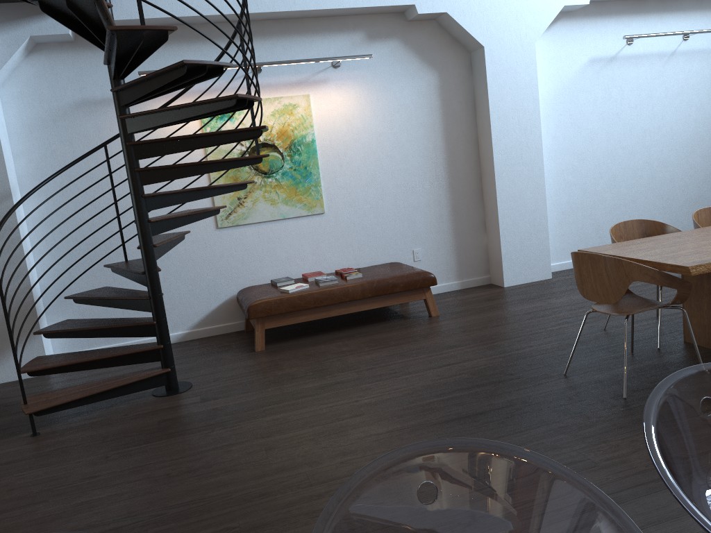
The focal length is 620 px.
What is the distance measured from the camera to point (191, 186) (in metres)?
5.97

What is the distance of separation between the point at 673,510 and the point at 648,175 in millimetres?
5864

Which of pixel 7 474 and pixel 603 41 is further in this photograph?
pixel 603 41

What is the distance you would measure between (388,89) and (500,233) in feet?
6.36

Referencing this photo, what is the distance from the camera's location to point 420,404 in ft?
12.5

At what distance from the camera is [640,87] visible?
7272 mm

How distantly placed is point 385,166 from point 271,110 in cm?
131

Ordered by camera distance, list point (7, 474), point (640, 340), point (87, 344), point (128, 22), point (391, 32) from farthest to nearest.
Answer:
point (391, 32) > point (87, 344) > point (128, 22) > point (640, 340) > point (7, 474)

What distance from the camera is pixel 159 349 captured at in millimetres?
4603

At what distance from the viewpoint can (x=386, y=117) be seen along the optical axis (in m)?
6.44

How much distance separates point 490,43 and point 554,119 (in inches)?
49.4

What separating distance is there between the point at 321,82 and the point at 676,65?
14.4ft

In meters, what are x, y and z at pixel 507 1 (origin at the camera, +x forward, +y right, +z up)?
(6.34, 1.56, 2.73)

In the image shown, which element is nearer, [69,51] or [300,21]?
[69,51]

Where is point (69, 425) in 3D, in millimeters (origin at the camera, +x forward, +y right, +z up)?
(4213, -1955, -1086)

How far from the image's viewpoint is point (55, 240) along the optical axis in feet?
18.6

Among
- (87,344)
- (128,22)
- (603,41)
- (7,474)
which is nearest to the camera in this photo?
(7,474)

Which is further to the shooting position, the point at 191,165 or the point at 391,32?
the point at 391,32

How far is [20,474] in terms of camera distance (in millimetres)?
3533

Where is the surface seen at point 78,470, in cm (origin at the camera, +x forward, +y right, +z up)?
(350, -158, -116)

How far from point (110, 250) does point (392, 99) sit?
320 centimetres

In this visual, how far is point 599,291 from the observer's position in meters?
3.67

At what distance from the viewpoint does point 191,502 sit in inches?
118
